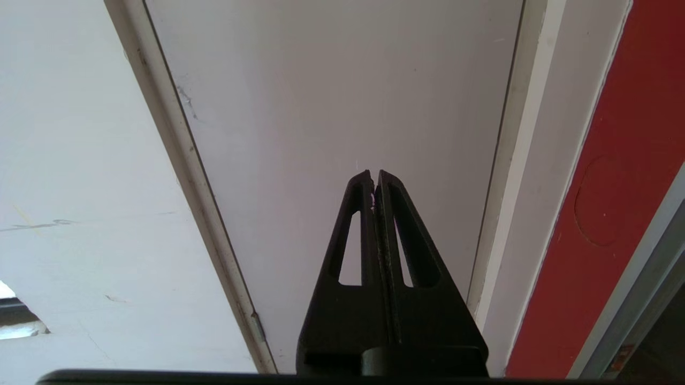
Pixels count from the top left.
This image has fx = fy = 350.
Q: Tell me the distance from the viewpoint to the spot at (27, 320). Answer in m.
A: Approximately 0.775 m
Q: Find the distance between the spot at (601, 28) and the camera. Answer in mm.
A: Approximately 463 mm
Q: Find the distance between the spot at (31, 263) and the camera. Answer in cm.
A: Approximately 66.3 cm
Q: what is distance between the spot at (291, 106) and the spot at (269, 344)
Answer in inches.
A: Approximately 24.6 in
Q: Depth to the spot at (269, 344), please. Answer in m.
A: Approximately 0.883 m
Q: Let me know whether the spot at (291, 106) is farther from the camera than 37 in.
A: Nope
